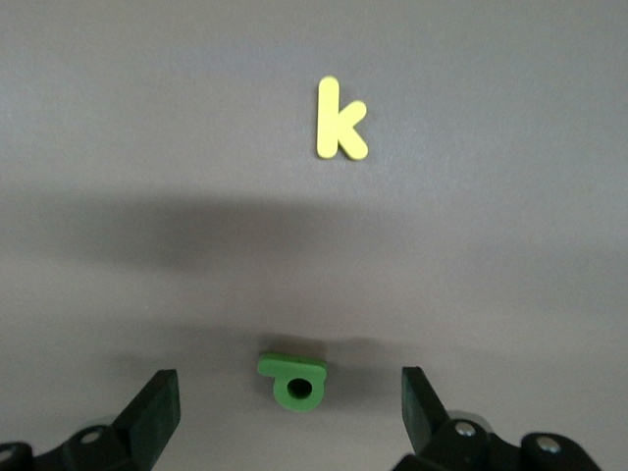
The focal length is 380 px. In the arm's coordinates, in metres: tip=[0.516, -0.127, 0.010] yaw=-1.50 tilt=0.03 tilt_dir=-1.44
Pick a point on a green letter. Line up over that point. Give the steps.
Green letter: at (293, 381)
Where the gripper would land: (291, 365)
Gap right in the image ≈ 0.000 m
Gap up in the image ≈ -0.011 m
Image right, in the arm's axes = (cos(yaw), sin(yaw)) = (cos(-1.50), sin(-1.50)) = (0.071, -0.997)
Image up, in the arm's axes = (-sin(yaw), cos(yaw)) = (0.997, 0.071)
Move = gap right · image right + gap up · image up = 0.000 · (0.071, -0.997) + (-0.011) · (0.997, 0.071) = (-0.011, -0.001) m
Target = tip + move = (0.516, -0.127) + (-0.011, -0.001) = (0.505, -0.128) m
Distance to move = √((-0.011)² + (-0.001)²) = 0.011 m
Already lined up (within 0.02 m)? 0.011 < 0.02, so yes
